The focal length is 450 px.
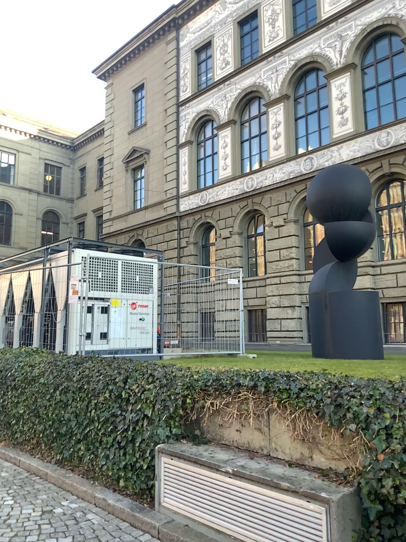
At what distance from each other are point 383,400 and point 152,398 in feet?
7.31

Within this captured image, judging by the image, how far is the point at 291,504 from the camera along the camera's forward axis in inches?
111

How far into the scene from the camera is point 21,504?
403 cm

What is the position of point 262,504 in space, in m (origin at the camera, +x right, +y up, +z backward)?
(0.40, -1.58, -2.97)

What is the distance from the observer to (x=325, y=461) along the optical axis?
305 cm

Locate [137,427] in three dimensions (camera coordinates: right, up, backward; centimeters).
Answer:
(-60, -151, -417)

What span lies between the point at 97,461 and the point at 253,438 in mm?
1885

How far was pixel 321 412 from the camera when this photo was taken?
3.08 meters

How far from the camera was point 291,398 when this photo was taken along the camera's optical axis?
3.29m

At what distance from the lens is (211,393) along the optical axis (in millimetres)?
3865

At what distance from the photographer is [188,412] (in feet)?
13.0

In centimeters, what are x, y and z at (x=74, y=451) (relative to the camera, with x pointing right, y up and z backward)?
(-141, -204, -493)

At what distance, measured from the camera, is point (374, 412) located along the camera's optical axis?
2764mm

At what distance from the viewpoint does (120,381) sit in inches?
188
